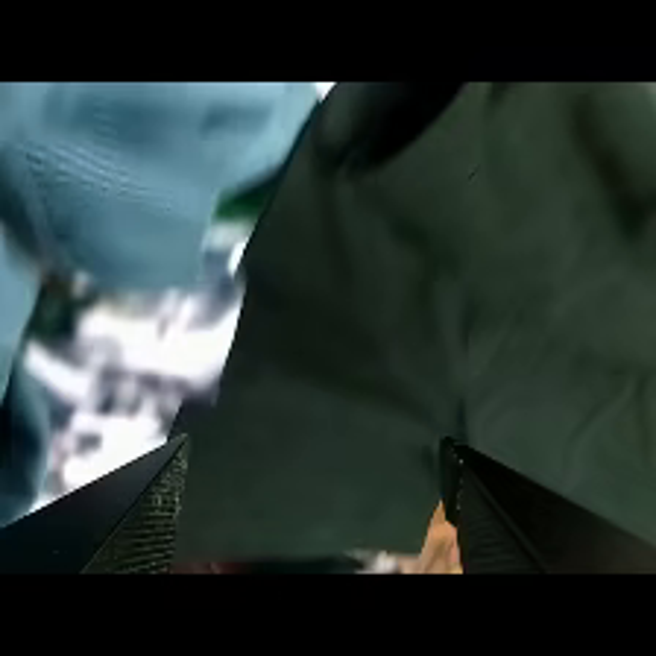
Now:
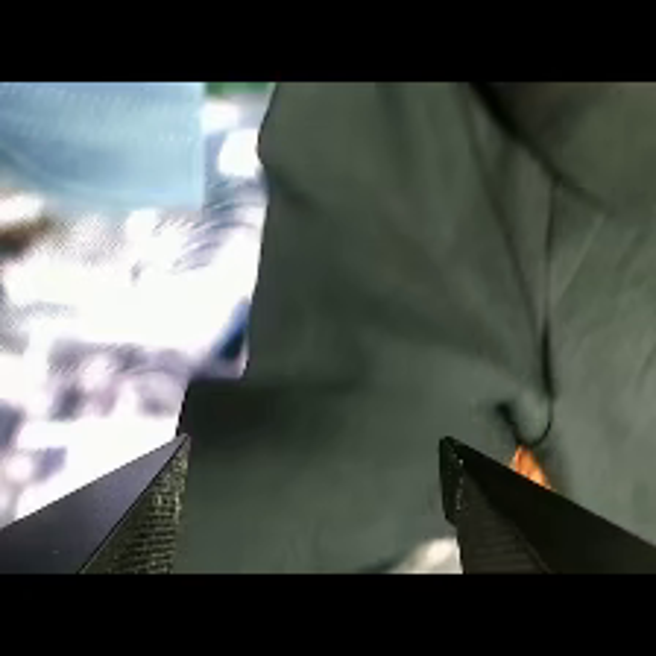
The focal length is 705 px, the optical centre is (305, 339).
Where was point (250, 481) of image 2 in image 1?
[212, 485]
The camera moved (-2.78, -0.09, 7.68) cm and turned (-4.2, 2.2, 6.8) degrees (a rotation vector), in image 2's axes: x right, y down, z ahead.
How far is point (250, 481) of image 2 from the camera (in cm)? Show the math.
Match in image 1: (212, 485)
Lens distortion: small
Without the rotation = (212, 485) rotated by (4.2, -2.2, -6.8) degrees = (201, 444)
Disparity in x = 201 - 250 = -49 px
Pixels from centre = 201 - 305 = -104 px
Depth = (focal length * move right - pixels from centre * move ahead) / disparity = (705 * (-2.78) - (-104) * 7.68) / (-49) = (-1959.9 - (-798.72)) / (-49) = -1161.18 / (-49) = 23.7 cm
